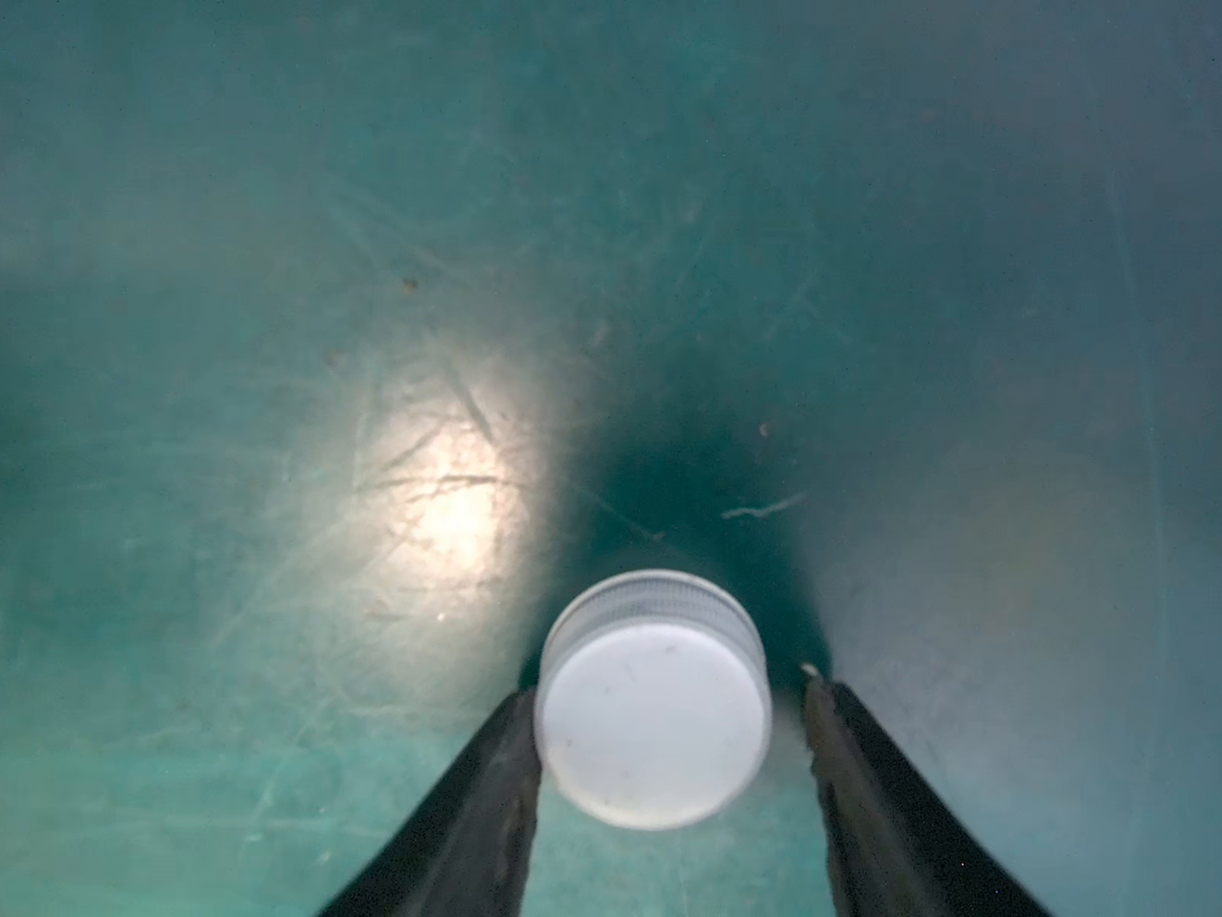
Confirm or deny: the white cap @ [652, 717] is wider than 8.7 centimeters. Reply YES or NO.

NO

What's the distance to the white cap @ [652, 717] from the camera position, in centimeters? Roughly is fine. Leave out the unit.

8

